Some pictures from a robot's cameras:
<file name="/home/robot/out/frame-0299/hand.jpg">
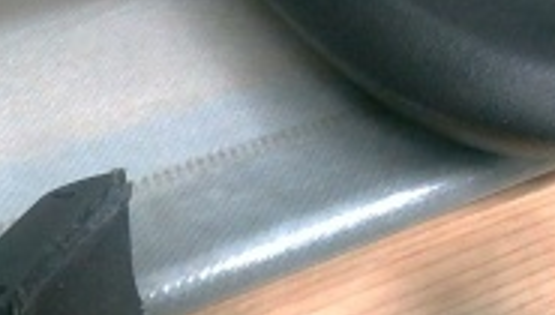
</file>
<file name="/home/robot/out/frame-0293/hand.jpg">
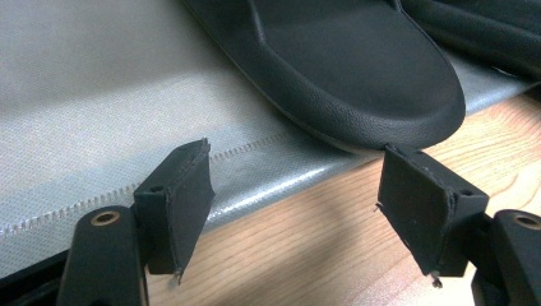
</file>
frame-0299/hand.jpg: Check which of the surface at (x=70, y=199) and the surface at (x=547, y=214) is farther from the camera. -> When the surface at (x=70, y=199) and the surface at (x=547, y=214) are compared by camera distance, the farther is the surface at (x=547, y=214).
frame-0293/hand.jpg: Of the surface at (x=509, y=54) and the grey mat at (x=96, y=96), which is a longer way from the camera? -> Out of the surface at (x=509, y=54) and the grey mat at (x=96, y=96), the one further from the camera is the surface at (x=509, y=54).
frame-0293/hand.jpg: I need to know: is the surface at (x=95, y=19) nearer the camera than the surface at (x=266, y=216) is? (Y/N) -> N.
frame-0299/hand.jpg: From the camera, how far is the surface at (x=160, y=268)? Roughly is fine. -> The distance from the camera to the surface at (x=160, y=268) comes out to 0.11 meters.
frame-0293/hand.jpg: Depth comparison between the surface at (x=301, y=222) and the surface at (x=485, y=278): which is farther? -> Comparing how far the surface at (x=301, y=222) and the surface at (x=485, y=278) are from the camera, the farther is the surface at (x=301, y=222).
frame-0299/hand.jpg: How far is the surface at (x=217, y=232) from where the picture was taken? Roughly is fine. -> The range from the camera to the surface at (x=217, y=232) is 0.12 meters.
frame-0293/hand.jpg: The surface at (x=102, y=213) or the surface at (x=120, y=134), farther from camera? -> Of the surface at (x=102, y=213) and the surface at (x=120, y=134), the one farther from the camera is the surface at (x=120, y=134).
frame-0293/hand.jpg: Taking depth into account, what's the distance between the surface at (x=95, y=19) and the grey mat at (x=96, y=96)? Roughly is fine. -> The 3D distance between the surface at (x=95, y=19) and the grey mat at (x=96, y=96) comes to 0.06 meters.
